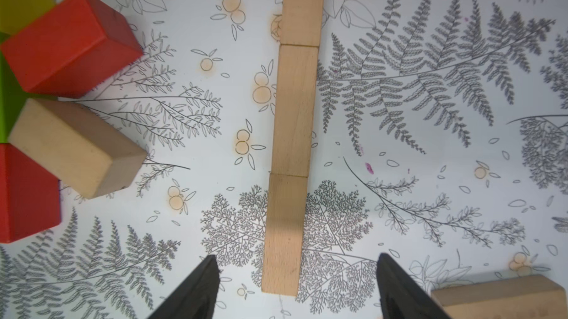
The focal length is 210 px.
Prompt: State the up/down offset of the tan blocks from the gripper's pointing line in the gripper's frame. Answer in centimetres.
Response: Up 4.8 centimetres.

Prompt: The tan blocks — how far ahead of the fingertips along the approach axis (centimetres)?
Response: Approx. 6.4 centimetres.

